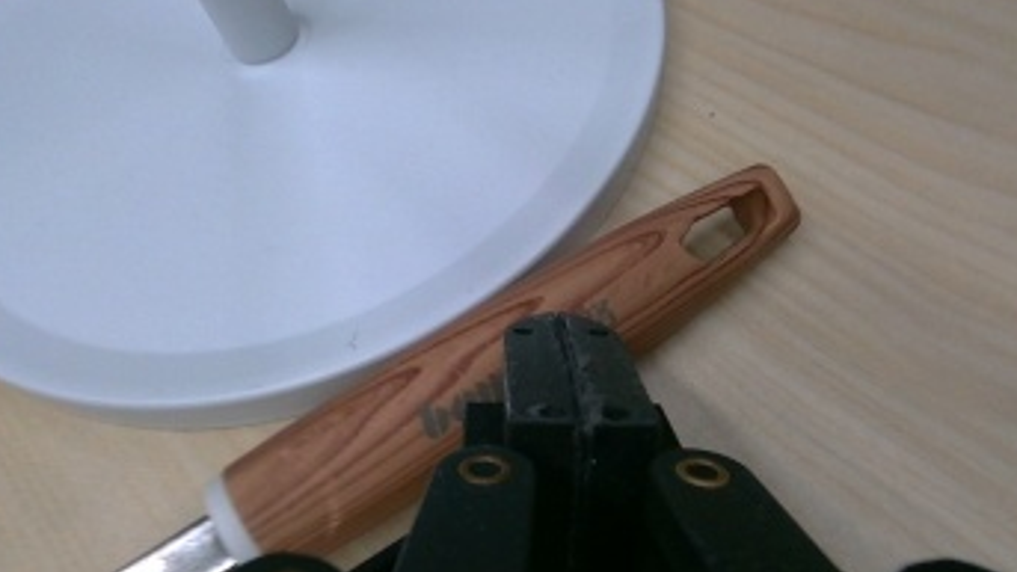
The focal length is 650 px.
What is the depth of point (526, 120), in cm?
14.8
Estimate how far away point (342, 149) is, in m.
0.152
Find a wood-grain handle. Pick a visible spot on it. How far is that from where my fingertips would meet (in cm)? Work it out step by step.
Where the fingertips would meet: at (542, 354), depth ≈ 11.2 cm
Wood-grain handle: at (333, 475), depth ≈ 11.2 cm
Ahead = object depth − fingertip depth = 11.2 − 11.2 = 0.0 cm
Right of the fingertips ≈ -3.6 cm
Down from the fingertips ≈ 2.1 cm
Distance = √(ahead² + right² + down²) = √(0.0² + (-3.6)² + 2.1²) = 4.2 cm
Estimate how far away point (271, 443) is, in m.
0.116
